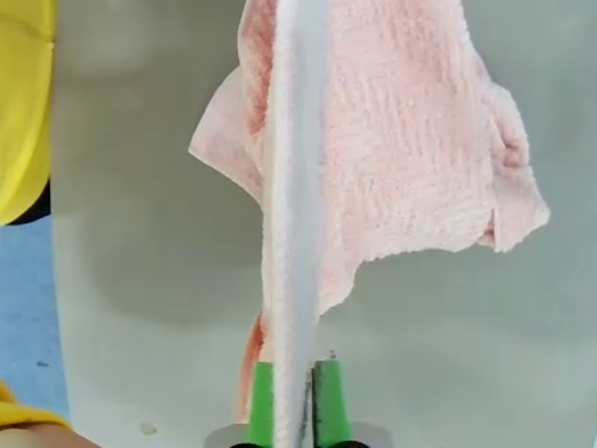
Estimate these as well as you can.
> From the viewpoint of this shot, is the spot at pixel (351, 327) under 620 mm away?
Yes.
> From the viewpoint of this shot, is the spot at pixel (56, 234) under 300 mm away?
No.
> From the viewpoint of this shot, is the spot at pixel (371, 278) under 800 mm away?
Yes.
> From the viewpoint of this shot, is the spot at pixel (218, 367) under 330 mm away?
No.
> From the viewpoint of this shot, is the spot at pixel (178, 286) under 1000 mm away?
Yes.
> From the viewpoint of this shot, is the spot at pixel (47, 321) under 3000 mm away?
Yes.
